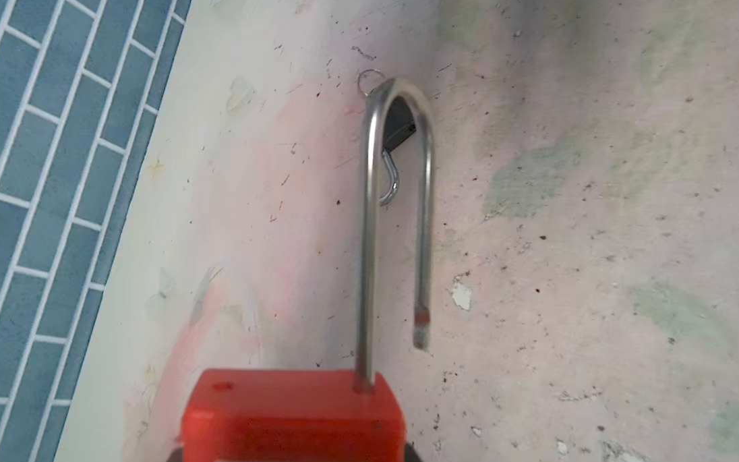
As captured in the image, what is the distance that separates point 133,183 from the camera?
1.713 feet

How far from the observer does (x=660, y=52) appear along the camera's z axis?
23.8 cm

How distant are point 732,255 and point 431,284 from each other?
0.406 feet

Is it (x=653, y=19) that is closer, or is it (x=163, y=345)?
(x=653, y=19)

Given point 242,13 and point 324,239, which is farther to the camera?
point 242,13

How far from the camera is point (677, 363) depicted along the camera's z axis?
0.206 metres

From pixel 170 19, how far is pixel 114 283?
32.6 cm

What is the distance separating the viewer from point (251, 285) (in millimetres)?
346

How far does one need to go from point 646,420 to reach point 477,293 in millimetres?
80

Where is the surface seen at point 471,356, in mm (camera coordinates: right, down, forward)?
(49, 59, 247)

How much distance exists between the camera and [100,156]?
484mm

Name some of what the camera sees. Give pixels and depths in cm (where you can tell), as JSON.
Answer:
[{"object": "desk", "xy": [640, 111], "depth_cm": 23.6}, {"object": "red padlock", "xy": [293, 460], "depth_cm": 7.8}, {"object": "black-headed key", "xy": [402, 129]}]

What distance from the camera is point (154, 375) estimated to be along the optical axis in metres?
0.383

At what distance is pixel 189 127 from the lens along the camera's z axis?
1.505 ft

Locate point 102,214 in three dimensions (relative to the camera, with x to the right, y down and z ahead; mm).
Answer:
(-319, -17, 493)

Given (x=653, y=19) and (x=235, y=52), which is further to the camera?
(x=235, y=52)

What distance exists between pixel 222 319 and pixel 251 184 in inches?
4.21

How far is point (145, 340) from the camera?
40.5 centimetres
